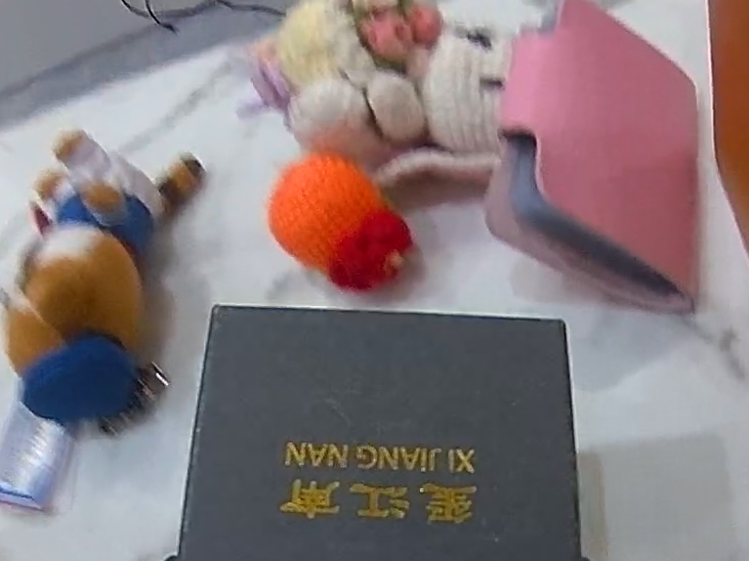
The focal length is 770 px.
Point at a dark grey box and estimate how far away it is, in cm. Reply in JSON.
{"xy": [383, 478], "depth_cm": 12.1}
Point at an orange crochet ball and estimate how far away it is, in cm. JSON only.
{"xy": [322, 207], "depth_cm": 25.9}
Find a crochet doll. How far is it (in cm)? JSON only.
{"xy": [383, 79], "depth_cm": 25.6}
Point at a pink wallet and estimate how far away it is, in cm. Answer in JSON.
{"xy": [598, 161], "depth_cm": 22.0}
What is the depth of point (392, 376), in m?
0.13
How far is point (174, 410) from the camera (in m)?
0.29
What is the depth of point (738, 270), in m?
0.24
